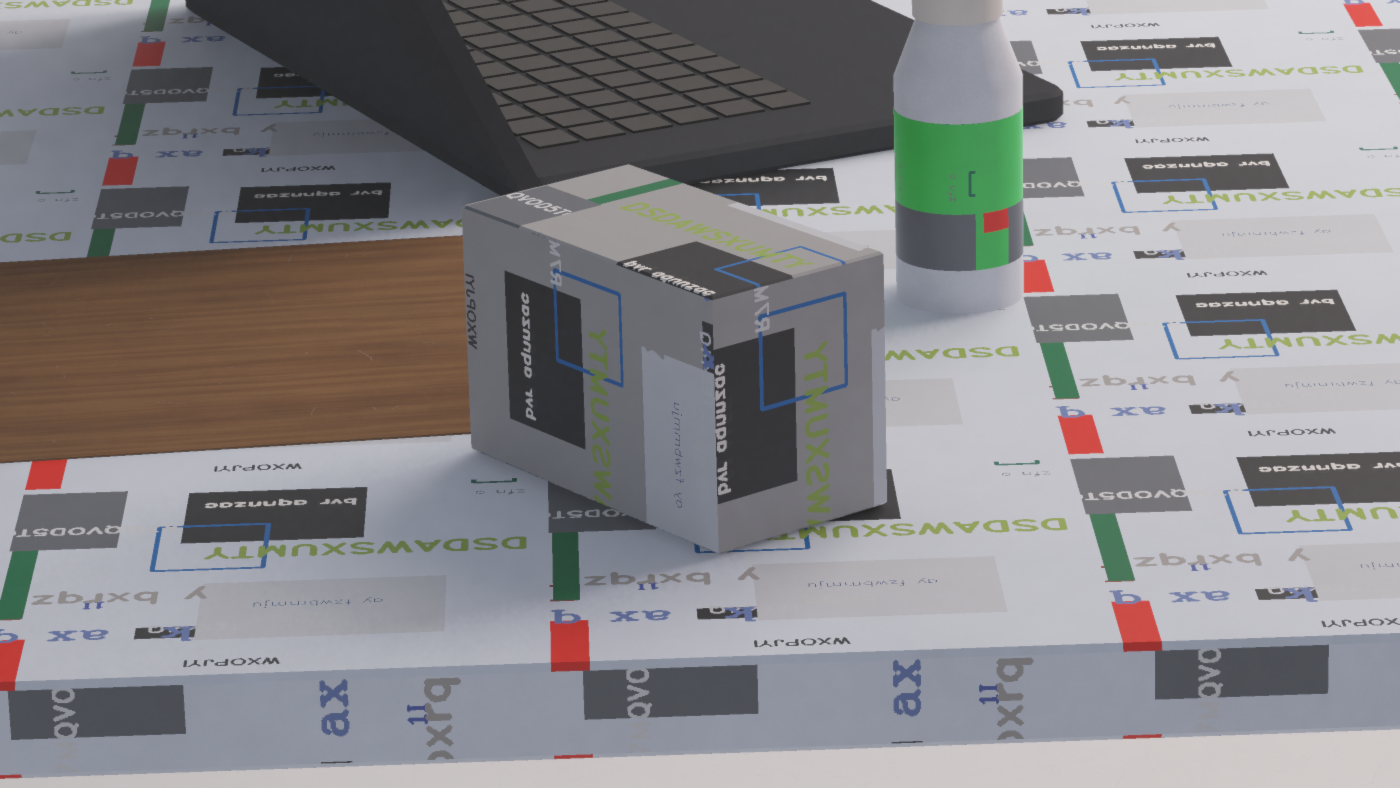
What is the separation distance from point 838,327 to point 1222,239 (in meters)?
0.307

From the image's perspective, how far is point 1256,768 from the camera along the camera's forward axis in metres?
3.322

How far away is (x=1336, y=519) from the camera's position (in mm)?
1581

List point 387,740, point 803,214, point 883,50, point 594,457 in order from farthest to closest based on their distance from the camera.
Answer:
point 883,50 > point 803,214 > point 594,457 > point 387,740

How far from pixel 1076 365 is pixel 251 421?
10.47 inches

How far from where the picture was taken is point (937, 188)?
1.759 metres

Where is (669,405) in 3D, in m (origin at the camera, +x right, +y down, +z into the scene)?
(-0.009, 0.003, 1.566)

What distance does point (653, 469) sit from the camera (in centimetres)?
158.0

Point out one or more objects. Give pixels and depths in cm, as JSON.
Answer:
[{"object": "box", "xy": [677, 355], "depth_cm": 155.7}]

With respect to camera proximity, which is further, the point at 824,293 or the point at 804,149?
the point at 804,149

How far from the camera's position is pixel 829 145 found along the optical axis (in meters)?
1.939

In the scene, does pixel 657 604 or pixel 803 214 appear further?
pixel 803 214

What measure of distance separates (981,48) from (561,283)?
0.218 metres

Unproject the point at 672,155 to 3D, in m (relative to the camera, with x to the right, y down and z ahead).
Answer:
(-0.010, -0.086, 1.912)

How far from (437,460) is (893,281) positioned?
0.223m

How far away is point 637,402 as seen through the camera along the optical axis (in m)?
1.578

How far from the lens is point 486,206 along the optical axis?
1627 mm

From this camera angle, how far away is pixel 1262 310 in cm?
176.8
